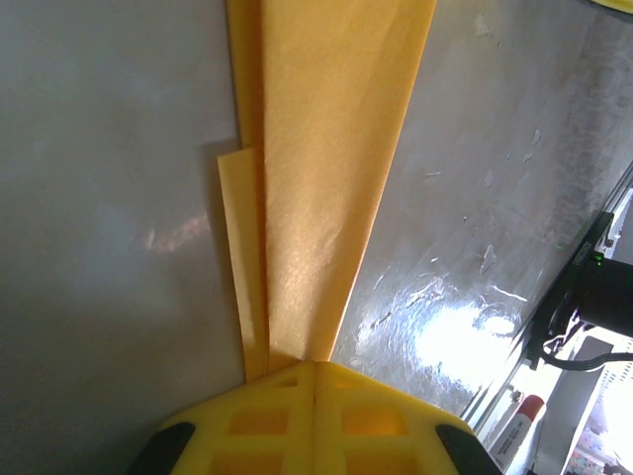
Please give distance of the point at (178,372) from the point at (499,247).
1) 69 centimetres
2) 33 centimetres
3) 145 centimetres
4) 16 centimetres
Answer: 4) 16 centimetres
At what distance from the camera does the point at (404,205) appear?
1) 16 centimetres
2) 10 centimetres
Answer: 2) 10 centimetres
Give me the difference in range between the point at (540,184) and the point at (429,316), the first being farther.
1) 6 centimetres
2) 8 centimetres
Answer: 1) 6 centimetres
At what distance from the camera does the point at (505,47) appear?
1) 3 centimetres
2) 6 centimetres
3) 2 centimetres
4) 12 centimetres
Answer: 4) 12 centimetres
Please tell me the depth of the point at (178,372) as seen from the camera.
1) 7 centimetres
2) 4 centimetres
Answer: 1) 7 centimetres
